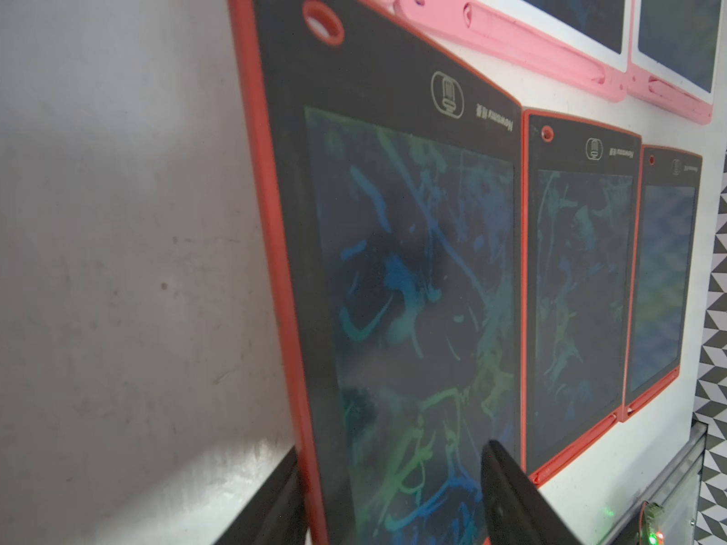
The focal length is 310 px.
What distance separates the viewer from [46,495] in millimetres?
82

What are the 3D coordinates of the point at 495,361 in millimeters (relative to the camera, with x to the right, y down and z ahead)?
(63, 40, 144)

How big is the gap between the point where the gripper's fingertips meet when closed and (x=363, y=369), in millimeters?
25

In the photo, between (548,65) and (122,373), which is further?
(548,65)

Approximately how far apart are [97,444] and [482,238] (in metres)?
0.15

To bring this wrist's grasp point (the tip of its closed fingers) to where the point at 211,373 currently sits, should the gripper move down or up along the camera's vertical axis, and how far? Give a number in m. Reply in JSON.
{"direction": "up", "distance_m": 0.021}

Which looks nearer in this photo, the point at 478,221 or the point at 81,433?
the point at 81,433

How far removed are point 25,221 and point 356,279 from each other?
0.09m

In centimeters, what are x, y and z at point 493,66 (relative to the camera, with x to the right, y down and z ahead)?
(6.0, -8.9, 14.3)

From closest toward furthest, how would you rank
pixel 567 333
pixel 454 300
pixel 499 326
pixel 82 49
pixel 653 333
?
pixel 82 49, pixel 454 300, pixel 499 326, pixel 567 333, pixel 653 333

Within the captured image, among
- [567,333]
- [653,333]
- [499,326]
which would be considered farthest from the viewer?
[653,333]

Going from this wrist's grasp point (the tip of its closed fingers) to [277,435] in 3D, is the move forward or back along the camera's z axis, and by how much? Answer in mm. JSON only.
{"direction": "forward", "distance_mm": 21}

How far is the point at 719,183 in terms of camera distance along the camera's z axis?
410 millimetres

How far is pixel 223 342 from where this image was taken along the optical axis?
104 millimetres

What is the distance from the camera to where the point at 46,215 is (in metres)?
0.08

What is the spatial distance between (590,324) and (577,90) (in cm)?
13.9

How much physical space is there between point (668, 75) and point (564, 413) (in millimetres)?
267

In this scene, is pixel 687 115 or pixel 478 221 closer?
pixel 478 221

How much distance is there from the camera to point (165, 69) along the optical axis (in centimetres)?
8.9

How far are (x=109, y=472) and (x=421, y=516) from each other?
106 millimetres

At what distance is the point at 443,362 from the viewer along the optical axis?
12.0cm

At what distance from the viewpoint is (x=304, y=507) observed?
80 mm

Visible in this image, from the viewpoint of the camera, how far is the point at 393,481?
0.10m

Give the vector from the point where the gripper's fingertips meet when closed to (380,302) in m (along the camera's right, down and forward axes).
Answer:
(0.004, -0.044, 0.003)

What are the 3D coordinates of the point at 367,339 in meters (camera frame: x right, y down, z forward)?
(0.001, 0.020, 0.095)

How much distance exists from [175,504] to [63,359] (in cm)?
5.5

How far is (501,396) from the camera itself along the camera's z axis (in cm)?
14.9
